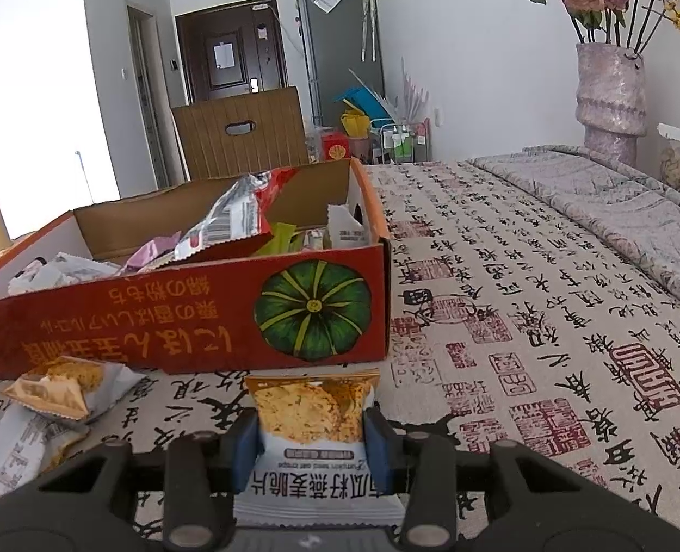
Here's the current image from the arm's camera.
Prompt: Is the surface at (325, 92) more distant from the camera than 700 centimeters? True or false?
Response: False

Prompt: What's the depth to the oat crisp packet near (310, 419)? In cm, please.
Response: 13.0 centimeters or so.

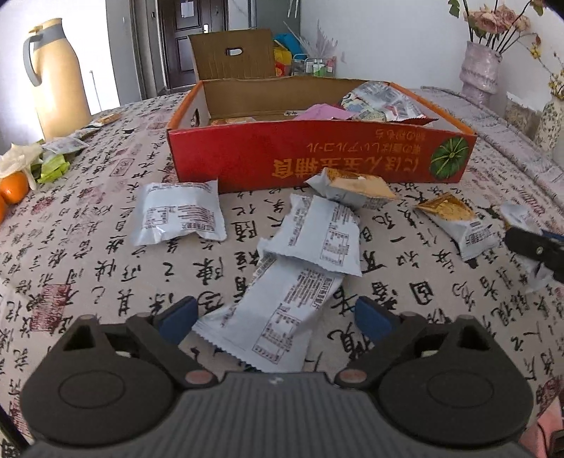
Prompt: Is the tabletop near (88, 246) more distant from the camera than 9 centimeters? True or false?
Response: True

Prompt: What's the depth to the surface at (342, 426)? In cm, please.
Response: 4.2 centimeters or so.

